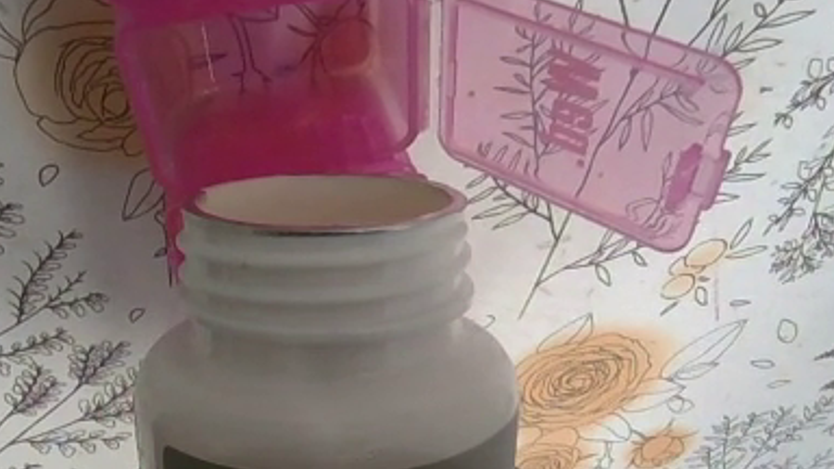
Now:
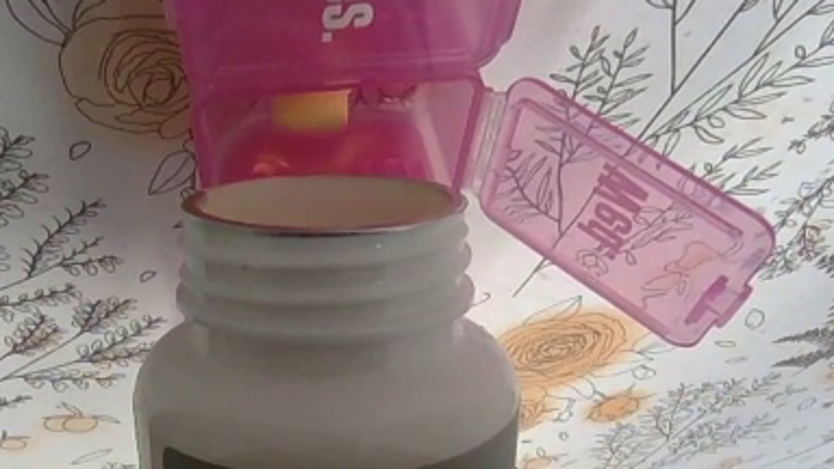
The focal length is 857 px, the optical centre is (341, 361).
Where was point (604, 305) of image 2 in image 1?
[619, 323]
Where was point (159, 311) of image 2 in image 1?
hidden
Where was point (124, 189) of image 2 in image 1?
[99, 216]
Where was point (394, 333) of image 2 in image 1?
moved
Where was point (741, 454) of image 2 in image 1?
out of view
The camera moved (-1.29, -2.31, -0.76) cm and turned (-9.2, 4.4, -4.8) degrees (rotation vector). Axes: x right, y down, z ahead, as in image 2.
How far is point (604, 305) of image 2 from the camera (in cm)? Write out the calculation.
Match in image 1: (619, 323)
Lens distortion: small
Corrected for the turn = (619, 323) rotated by (9.2, -4.4, 4.8) degrees = (560, 206)
Disparity in y = 206 - 305 = -99 px
Pixels from centre = 206 - 361 = -155 px
Depth = (focal length × move down - pixels from centre × move ahead) / disparity = (857 × (-2.31) - (-155) × (-0.76)) / (-99) = (-1979.67 - 117.8) / (-99) = -2097.47 / (-99) = 21.2 cm
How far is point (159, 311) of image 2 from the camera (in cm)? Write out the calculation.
Match in image 1: hidden, so can't triangulate
Depth by eye ≈ 18.3 cm
